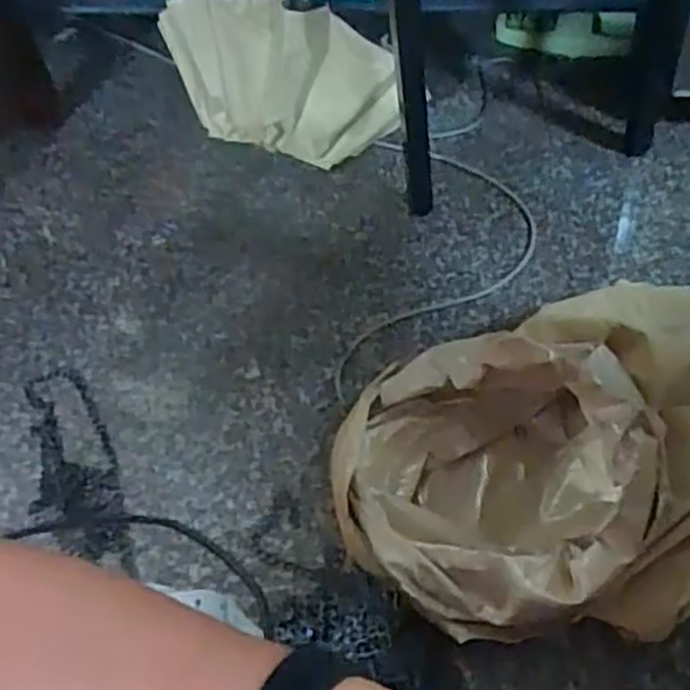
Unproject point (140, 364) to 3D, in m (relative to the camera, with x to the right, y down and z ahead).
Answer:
(-0.258, 0.023, 1.089)

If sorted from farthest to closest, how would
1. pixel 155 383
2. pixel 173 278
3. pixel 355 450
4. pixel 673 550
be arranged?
1. pixel 173 278
2. pixel 155 383
3. pixel 355 450
4. pixel 673 550

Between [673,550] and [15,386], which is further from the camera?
[15,386]

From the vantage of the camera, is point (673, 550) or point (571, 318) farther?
point (571, 318)

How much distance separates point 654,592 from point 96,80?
1246 millimetres

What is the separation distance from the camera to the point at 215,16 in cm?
119.4

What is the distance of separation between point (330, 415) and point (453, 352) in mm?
173

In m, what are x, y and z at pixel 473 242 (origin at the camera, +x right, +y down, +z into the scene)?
(0.183, -0.146, 1.125)

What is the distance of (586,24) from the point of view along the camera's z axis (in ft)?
4.253

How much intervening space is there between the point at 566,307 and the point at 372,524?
1.093 ft

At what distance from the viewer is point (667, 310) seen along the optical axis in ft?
2.871

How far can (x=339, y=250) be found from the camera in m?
1.152

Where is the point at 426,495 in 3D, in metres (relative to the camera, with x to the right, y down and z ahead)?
(0.094, 0.170, 0.916)

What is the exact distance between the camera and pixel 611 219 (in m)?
1.121

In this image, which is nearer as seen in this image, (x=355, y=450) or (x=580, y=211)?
(x=355, y=450)

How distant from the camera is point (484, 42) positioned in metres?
1.320

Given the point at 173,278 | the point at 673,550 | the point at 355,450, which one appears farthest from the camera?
the point at 173,278

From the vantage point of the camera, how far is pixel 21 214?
1.288 metres

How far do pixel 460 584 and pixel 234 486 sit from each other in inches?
11.78

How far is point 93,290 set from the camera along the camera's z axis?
1183 millimetres

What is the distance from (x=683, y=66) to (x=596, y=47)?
28.4 centimetres

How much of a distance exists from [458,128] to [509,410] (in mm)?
541

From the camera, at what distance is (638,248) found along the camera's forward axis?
1.087m
